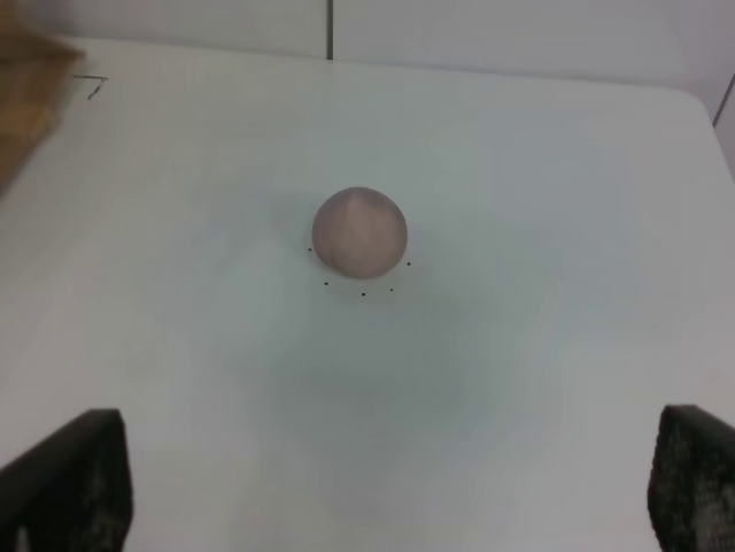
Report the depth value at the spot at pixel [357, 192]. In millimetres, please.
482 millimeters
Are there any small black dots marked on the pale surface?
Yes, there are several.
Figure out whether the spot at pixel [267, 146] or the spot at pixel [183, 495] is nearer the camera.
the spot at pixel [183, 495]
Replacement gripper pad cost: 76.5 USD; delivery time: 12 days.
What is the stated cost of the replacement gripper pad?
The stated cost of the replacement gripper pad is 76.5 USD.
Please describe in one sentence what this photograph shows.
A single rounded, dull pinkish-brown object rests on a pale surface marked with several small black dots, with dark gripper parts visible at the lower left and lower right edges.
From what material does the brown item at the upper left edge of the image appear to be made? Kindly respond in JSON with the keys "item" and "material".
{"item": "brown item at the upper left edge", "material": "possibly cardboard or wood"}
From where the camera stands, is the spot at pixel [535, 519] or the spot at pixel [668, 298] closer?
the spot at pixel [535, 519]
between the spot at pixel [350, 77] and the point seen at [358, 234] which is further from camera
the spot at pixel [350, 77]
